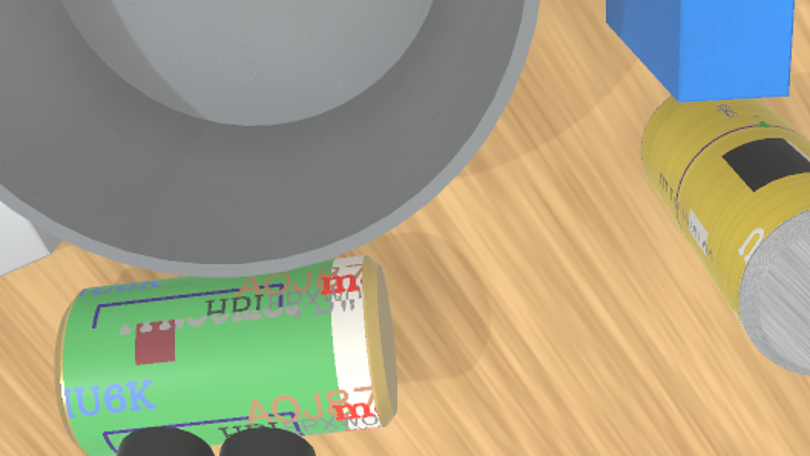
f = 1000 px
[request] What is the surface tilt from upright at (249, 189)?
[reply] Around 16°.
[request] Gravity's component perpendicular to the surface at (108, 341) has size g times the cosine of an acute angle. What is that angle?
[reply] Around 47°.
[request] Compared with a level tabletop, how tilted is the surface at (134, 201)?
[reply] Around 76°.
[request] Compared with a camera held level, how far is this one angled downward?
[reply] Around 67°.
